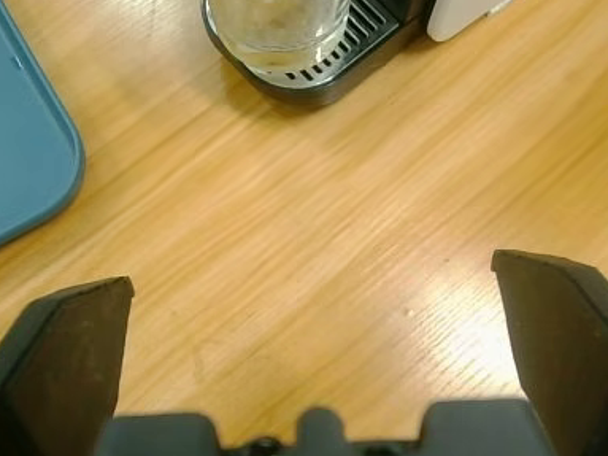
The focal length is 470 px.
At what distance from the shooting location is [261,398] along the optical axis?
21.0 centimetres

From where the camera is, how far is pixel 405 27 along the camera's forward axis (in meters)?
0.26

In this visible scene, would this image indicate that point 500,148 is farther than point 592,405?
Yes

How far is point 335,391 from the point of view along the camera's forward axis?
0.699 feet

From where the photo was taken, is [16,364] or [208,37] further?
[208,37]

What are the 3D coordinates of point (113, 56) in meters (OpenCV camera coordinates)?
(-0.101, -0.089, 0.272)

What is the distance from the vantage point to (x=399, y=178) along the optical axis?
254 mm

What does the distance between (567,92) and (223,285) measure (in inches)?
8.52

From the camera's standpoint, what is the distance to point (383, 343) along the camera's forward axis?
222 millimetres

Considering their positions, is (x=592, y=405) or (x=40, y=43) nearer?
(x=592, y=405)

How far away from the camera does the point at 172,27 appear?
0.28m

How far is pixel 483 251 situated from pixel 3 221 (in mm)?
237

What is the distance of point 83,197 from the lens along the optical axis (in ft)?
0.80

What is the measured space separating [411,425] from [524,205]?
0.13 metres

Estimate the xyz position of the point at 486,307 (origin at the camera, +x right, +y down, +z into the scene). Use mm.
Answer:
(91, 39, 231)

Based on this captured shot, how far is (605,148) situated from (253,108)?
0.627ft

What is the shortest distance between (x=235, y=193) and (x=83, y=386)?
6.44 inches

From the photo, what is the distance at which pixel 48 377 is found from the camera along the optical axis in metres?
0.08

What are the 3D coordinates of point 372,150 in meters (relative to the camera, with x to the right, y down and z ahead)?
(0.036, -0.040, 0.259)

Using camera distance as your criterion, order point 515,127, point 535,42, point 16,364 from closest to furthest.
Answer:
point 16,364 → point 515,127 → point 535,42

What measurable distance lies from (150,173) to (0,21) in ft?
0.39

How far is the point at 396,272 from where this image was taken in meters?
0.23

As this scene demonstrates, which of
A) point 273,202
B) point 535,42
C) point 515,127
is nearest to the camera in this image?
point 273,202
